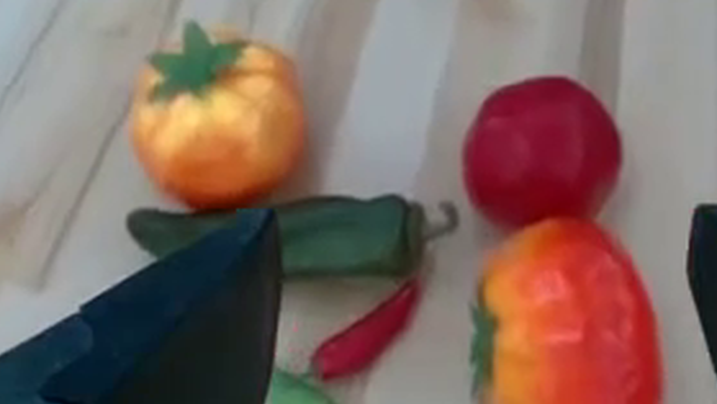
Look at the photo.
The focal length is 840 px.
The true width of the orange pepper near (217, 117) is 8 cm.
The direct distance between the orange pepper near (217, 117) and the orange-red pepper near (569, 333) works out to 17 cm.
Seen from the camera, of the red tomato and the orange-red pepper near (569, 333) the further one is the red tomato.
